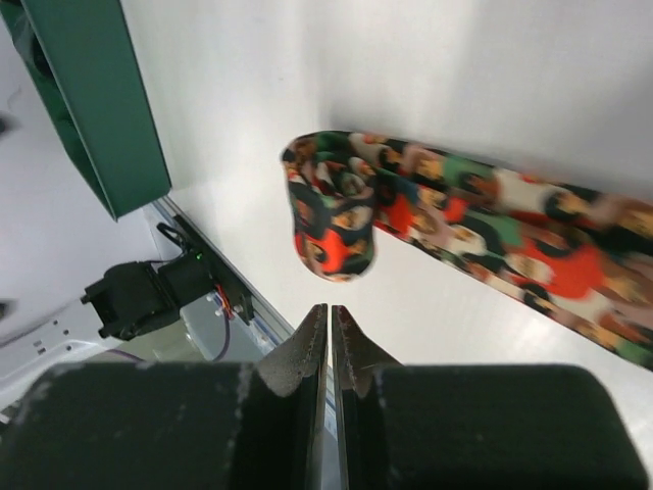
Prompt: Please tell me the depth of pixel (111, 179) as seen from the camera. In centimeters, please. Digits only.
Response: 48

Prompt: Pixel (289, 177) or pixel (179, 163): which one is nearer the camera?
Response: pixel (289, 177)

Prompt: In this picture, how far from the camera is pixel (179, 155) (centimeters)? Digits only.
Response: 48

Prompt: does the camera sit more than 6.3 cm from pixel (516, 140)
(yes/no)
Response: Yes

